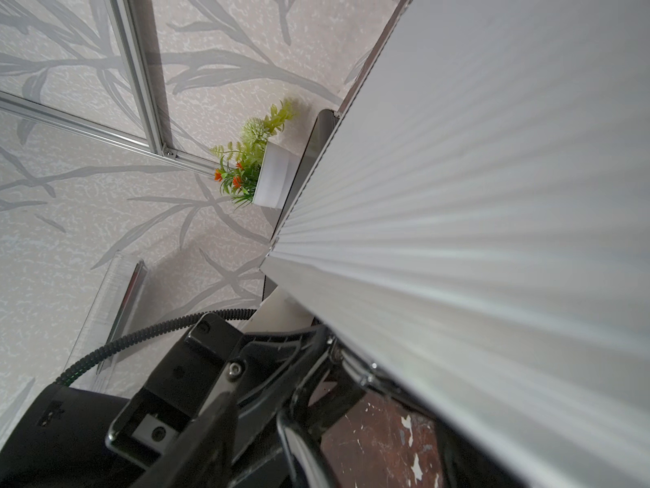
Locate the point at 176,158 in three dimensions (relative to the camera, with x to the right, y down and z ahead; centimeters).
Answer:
(-43.0, -23.0, 80.5)

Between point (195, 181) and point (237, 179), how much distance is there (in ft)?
1.16

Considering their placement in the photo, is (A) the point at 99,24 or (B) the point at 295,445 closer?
(B) the point at 295,445

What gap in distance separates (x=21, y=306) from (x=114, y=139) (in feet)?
1.41

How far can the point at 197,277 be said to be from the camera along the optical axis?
77.2 cm

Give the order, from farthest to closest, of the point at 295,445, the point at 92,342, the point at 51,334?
the point at 51,334 > the point at 92,342 > the point at 295,445

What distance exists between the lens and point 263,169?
0.53 metres

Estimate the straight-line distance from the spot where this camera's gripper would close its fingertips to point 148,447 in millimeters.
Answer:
101

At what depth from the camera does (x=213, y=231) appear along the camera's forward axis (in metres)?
0.82

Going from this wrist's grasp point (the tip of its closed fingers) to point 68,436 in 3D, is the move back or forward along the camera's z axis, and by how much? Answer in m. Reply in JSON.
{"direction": "forward", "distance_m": 0.062}

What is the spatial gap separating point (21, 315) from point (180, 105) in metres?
0.56

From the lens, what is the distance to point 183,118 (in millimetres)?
686

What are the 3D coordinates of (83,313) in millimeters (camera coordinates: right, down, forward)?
(-575, 154, 663)

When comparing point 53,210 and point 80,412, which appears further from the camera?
point 53,210

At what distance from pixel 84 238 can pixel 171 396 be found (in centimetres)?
77.2

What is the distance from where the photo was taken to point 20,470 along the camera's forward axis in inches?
5.69

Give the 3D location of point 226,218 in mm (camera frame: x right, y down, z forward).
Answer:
(-297, -71, 839)

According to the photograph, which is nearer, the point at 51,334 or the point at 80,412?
the point at 80,412

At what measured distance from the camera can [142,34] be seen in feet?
1.67

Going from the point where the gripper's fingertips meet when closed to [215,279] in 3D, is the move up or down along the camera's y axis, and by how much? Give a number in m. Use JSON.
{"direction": "down", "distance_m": 0.042}

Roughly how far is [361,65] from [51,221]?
0.80 metres

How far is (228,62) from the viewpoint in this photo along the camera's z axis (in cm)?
53.3

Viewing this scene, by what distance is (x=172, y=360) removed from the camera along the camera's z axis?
146 mm

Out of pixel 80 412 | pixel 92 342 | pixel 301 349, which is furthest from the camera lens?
pixel 92 342

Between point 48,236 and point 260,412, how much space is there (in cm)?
87.8

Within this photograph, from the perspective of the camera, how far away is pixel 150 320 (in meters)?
0.71

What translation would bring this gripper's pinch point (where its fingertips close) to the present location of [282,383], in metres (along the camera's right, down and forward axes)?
(-0.019, 0.000, 0.012)
